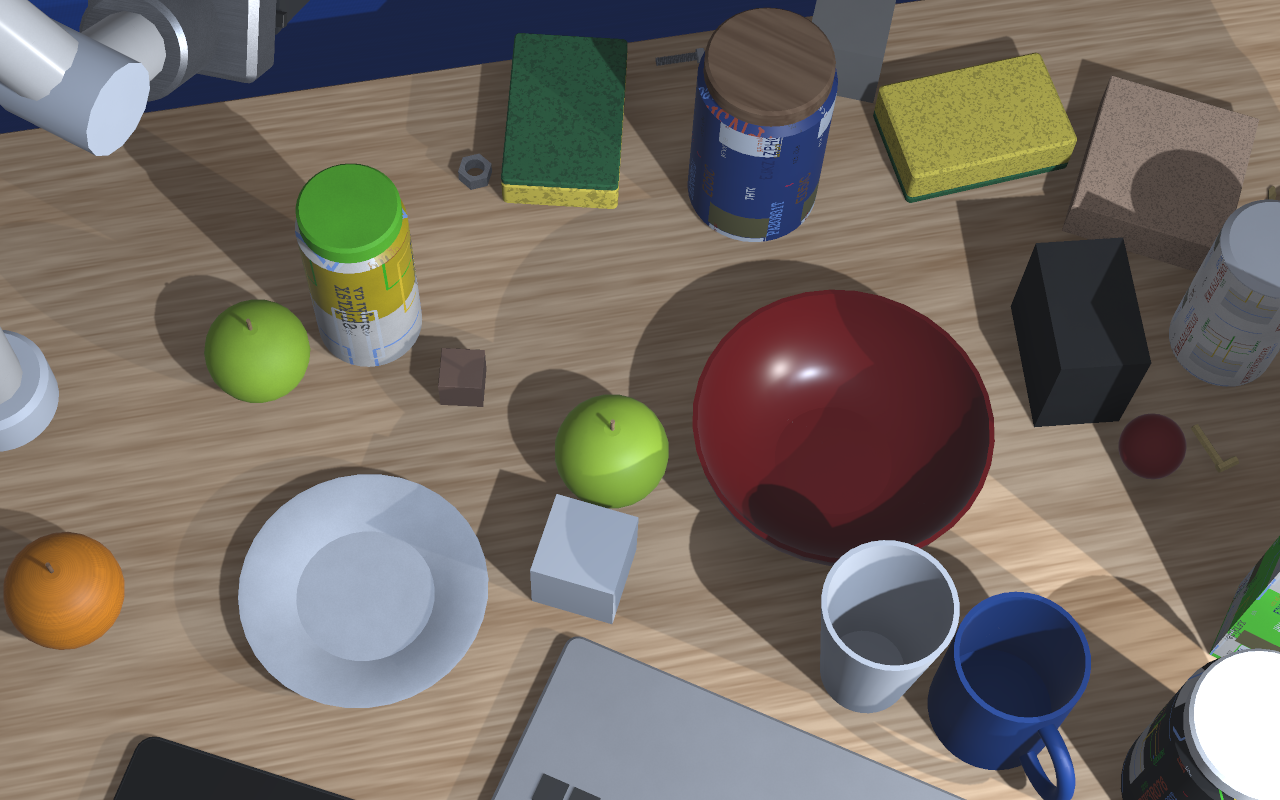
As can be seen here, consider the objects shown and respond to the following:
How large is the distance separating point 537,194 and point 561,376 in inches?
4.91

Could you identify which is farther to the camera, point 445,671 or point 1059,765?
point 445,671

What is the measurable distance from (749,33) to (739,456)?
25.2 centimetres

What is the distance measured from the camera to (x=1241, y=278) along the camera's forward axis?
116.2cm

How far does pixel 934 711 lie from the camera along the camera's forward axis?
1.150 m

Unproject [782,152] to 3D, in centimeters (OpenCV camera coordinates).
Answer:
(8.5, -14.7, 120.3)

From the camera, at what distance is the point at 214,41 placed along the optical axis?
1133 millimetres

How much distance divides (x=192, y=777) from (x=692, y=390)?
0.376m

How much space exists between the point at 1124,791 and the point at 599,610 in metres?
0.313

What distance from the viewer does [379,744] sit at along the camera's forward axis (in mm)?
1150

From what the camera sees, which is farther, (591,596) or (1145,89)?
(1145,89)

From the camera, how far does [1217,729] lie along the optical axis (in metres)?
1.025

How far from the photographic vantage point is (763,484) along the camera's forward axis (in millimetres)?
1221

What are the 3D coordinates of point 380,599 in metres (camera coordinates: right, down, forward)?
(-0.152, 0.117, 1.184)

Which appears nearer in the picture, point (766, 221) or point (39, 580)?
point (39, 580)

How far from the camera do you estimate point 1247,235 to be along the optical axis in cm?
117.1

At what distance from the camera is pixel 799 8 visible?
162.0cm
